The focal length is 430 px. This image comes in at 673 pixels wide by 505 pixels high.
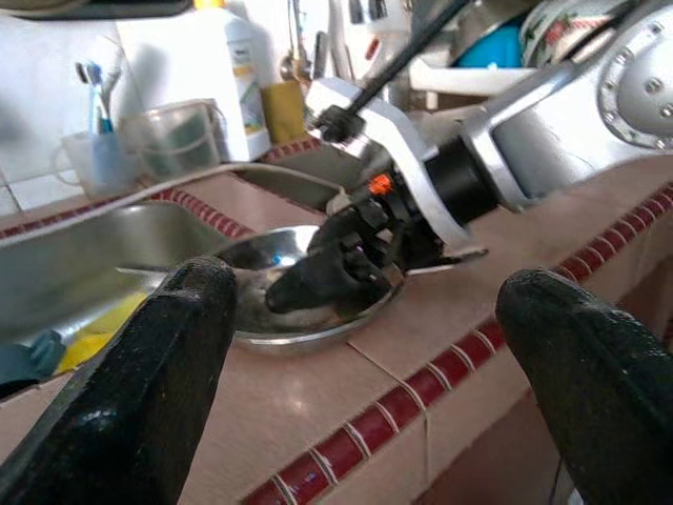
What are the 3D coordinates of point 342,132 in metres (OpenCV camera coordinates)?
(0.001, -0.061, 0.219)

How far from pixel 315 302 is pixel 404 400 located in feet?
0.233

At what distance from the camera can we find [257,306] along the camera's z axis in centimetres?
27.5

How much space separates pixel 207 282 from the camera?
0.088 meters

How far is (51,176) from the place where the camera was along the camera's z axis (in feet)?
1.866

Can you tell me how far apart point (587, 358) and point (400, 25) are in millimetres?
905

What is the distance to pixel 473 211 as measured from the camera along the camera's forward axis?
0.227m

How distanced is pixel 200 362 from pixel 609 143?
0.635 ft

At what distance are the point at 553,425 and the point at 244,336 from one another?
0.180m

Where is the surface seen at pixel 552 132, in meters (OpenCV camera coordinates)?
(0.098, -0.054, 0.194)

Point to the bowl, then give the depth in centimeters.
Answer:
(264,262), 33.0 centimeters

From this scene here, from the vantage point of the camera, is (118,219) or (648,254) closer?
(648,254)

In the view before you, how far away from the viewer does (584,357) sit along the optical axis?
0.234 feet

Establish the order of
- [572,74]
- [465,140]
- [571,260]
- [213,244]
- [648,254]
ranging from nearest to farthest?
[572,74] → [465,140] → [571,260] → [648,254] → [213,244]

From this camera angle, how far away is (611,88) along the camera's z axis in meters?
0.177

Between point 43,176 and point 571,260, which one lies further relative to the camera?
point 43,176

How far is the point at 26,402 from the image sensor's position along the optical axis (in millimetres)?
243

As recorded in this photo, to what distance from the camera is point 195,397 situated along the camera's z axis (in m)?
0.075
